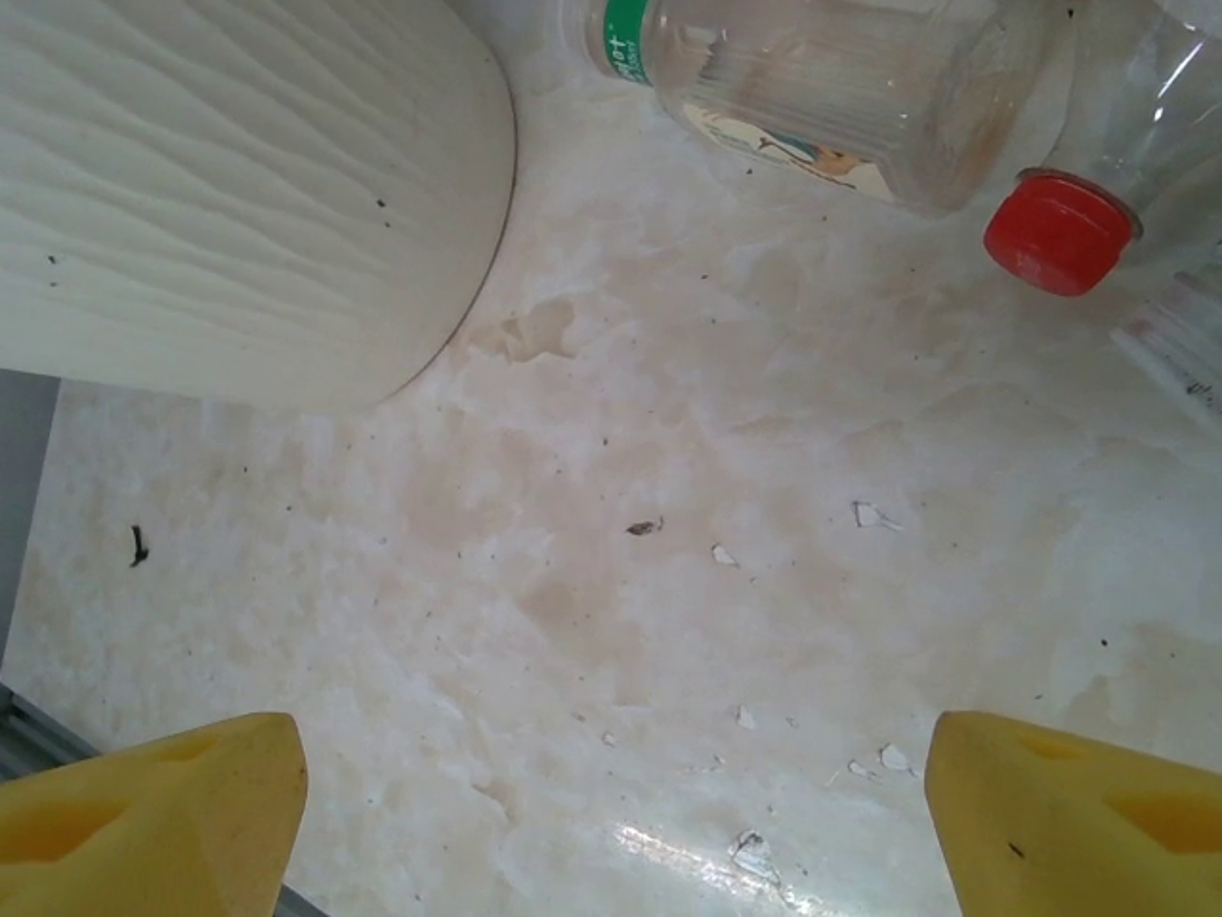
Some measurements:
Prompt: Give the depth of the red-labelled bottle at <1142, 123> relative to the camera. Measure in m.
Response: approximately 0.170 meters

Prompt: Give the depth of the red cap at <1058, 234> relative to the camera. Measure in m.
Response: approximately 0.177 meters

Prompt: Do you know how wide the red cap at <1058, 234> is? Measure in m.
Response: approximately 0.030 meters

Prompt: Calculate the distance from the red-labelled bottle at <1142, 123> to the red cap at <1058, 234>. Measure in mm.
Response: approximately 29 millimeters

